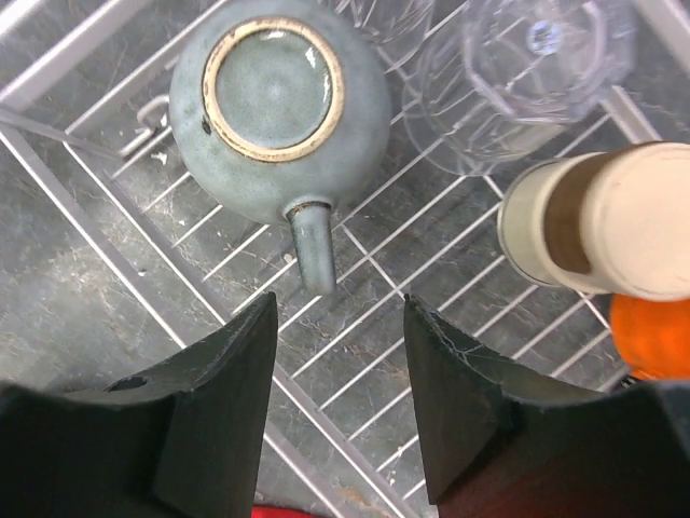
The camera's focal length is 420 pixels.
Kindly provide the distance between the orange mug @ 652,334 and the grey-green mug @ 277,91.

Between the orange mug @ 652,334 and the grey-green mug @ 277,91, the distance is 227 millimetres.

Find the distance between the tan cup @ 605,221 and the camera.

The range from the camera to the tan cup @ 605,221 is 169 millimetres.

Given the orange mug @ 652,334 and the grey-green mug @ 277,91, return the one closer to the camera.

Comparing how far the orange mug @ 652,334 and the grey-green mug @ 277,91 are from the camera, the nearer is the grey-green mug.

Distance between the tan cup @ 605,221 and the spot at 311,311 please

The estimated distance from the spot at 311,311 to the tan cup @ 605,221 is 189 millimetres.

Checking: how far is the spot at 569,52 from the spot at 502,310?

The direct distance between the spot at 569,52 and the spot at 502,310 works out to 186 millimetres.

